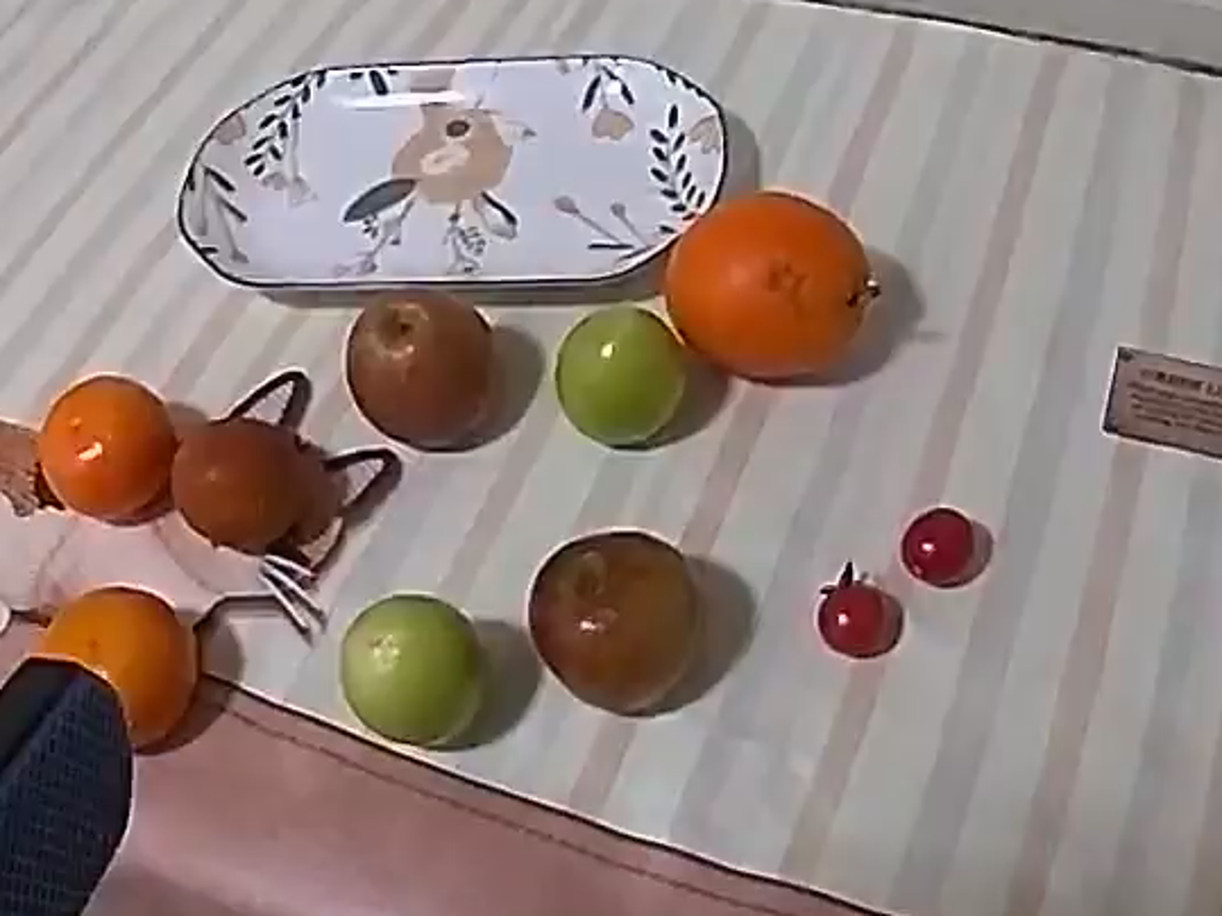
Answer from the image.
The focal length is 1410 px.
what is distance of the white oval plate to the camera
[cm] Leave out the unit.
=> 70.6
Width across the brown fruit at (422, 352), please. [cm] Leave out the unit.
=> 6.2
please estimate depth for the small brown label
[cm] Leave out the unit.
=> 58.6
